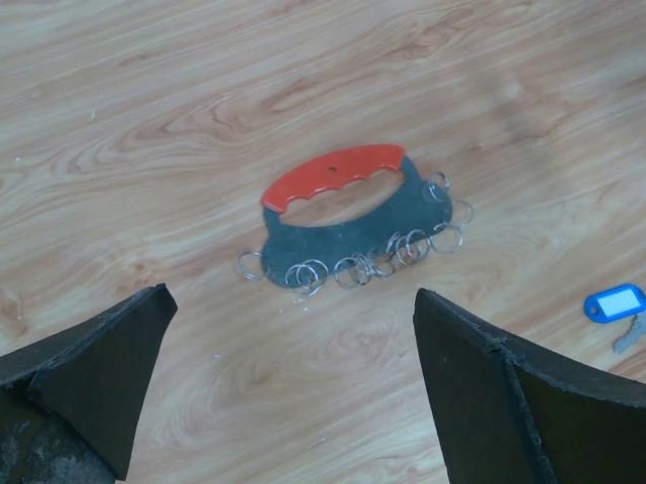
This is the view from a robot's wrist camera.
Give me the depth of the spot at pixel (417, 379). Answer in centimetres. About 31.0 centimetres
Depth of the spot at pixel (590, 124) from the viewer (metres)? About 0.380 metres
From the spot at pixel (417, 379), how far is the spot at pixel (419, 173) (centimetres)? About 15.5 centimetres
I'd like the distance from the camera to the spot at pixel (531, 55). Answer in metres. About 0.390 metres
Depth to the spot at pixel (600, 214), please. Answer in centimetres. About 36.0 centimetres
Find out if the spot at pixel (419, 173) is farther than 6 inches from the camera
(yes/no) Yes
